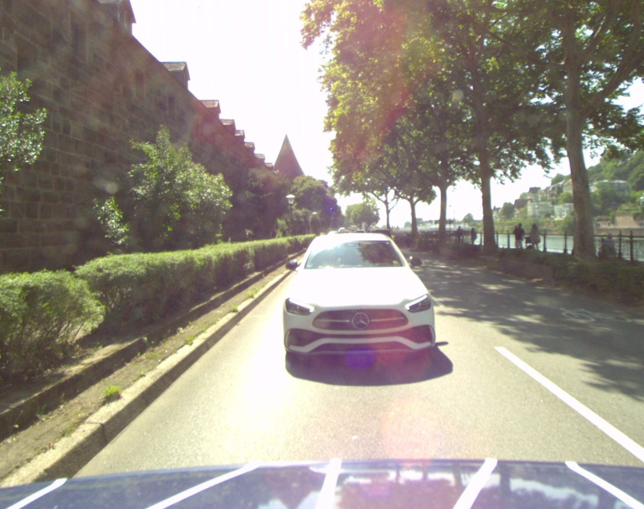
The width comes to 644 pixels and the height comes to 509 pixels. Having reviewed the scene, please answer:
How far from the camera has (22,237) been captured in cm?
1176

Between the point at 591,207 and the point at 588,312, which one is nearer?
the point at 588,312

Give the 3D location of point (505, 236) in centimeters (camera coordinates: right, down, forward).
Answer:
(1330, -137, 3273)

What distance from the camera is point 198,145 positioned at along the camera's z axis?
26479 millimetres

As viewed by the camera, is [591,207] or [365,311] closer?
[365,311]

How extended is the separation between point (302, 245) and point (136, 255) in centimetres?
1436

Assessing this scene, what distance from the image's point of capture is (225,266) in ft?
32.1

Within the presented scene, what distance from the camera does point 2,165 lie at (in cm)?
798

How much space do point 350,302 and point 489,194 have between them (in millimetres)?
21502

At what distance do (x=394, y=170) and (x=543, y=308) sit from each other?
48.1 meters

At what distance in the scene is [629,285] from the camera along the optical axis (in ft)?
29.8

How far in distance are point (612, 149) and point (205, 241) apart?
21.7 metres

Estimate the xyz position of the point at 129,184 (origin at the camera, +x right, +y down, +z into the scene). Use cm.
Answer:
(-614, -229, 1483)

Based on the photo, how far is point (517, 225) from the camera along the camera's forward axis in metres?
24.5

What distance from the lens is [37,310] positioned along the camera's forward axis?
12.6 feet

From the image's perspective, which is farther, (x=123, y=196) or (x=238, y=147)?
(x=238, y=147)

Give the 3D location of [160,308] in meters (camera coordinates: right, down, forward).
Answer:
(-2.18, 0.71, 6.32)

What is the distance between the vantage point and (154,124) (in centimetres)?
1998

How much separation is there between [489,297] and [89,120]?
43.2 ft

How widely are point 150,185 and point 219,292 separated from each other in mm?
8066

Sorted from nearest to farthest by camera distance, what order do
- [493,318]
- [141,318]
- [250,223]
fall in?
[141,318], [493,318], [250,223]

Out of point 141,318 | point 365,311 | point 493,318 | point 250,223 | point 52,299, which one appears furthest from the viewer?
point 250,223

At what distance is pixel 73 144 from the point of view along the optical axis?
1390 centimetres
